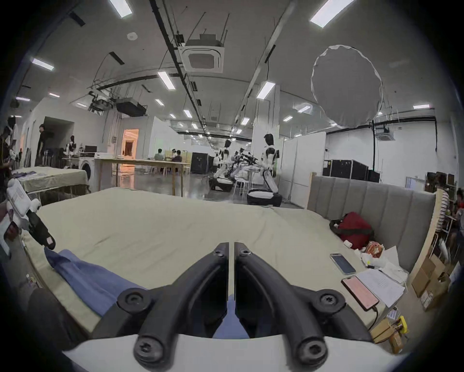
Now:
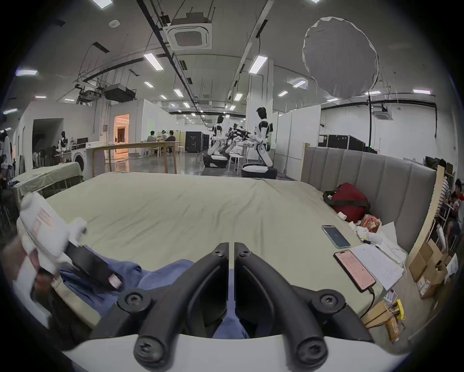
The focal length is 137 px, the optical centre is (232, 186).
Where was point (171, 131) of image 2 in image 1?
[178, 151]
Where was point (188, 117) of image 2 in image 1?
[195, 138]
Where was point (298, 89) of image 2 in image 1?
[303, 114]
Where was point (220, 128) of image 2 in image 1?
[227, 152]
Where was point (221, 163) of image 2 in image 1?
[227, 187]
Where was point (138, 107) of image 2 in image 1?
[148, 123]
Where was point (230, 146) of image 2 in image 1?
[235, 170]
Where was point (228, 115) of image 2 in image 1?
[234, 138]
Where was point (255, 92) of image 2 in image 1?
[261, 117]
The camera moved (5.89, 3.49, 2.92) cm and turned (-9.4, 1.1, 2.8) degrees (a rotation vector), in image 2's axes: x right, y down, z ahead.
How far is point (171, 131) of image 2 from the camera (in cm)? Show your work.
In image 1: (178, 151)
Lens distortion: too large to triangulate
Depth by eye ≈ 592.7 cm
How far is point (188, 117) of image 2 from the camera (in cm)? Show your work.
In image 1: (195, 138)
Lens distortion: too large to triangulate
Depth by eye ≈ 716.0 cm
